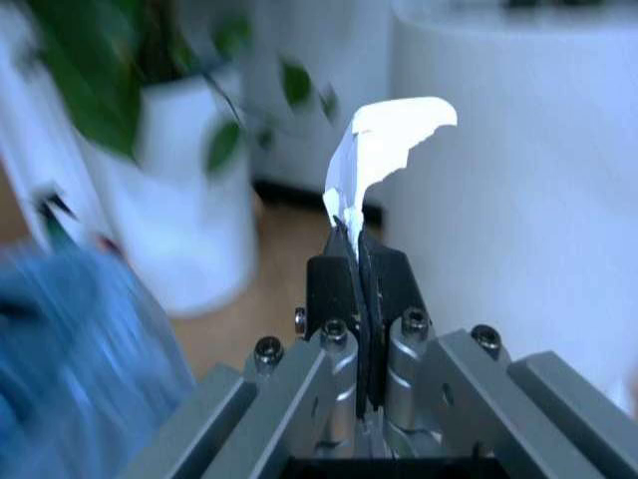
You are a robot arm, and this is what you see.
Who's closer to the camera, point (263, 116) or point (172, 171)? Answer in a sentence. Between point (263, 116) and point (172, 171), the one that comes first in depth is point (172, 171).
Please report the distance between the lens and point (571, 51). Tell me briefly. The camera's distance to point (571, 51) comes out to 25.4 cm.
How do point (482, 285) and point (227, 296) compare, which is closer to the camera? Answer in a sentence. When point (482, 285) and point (227, 296) are compared by distance to the camera, the closer is point (482, 285).
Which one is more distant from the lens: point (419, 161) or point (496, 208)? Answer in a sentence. Of the two, point (419, 161) and point (496, 208), the farther is point (419, 161).
